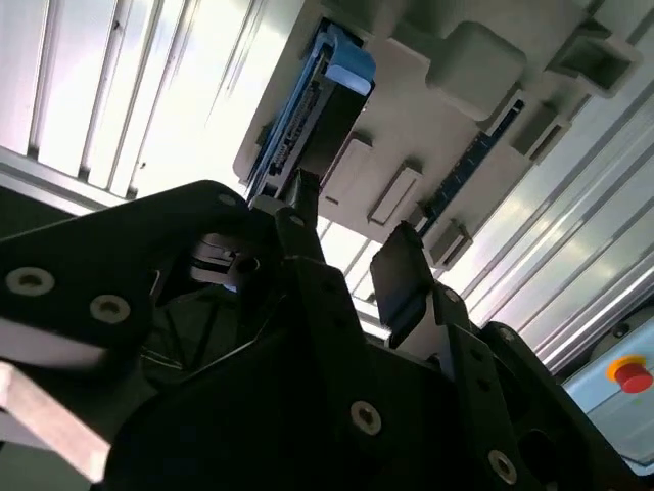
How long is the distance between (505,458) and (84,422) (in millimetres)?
67

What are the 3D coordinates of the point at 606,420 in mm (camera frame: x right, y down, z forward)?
(320, 201, 456)

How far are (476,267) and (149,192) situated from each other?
0.30 meters

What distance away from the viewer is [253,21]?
276 mm

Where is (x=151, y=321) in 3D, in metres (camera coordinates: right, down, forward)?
(-0.028, 0.013, 0.066)

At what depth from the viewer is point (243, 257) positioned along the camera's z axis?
105mm

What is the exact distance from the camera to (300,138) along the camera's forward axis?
0.16 metres

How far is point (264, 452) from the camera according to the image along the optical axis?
0.198ft

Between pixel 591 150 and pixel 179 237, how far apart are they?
1.155 feet

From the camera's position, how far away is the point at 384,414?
66mm

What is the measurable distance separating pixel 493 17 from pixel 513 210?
157 millimetres

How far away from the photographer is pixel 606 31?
270 mm

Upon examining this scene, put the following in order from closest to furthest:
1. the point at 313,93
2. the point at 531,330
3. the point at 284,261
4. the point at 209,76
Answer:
the point at 284,261
the point at 313,93
the point at 209,76
the point at 531,330

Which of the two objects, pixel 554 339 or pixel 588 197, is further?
pixel 554 339

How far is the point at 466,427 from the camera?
0.07 meters

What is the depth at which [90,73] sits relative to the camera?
0.963ft

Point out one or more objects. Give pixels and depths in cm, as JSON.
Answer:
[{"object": "disk", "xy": [322, 92], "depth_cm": 15.2}, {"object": "red button", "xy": [634, 375], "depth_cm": 38.4}]

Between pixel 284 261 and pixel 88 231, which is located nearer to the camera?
pixel 88 231
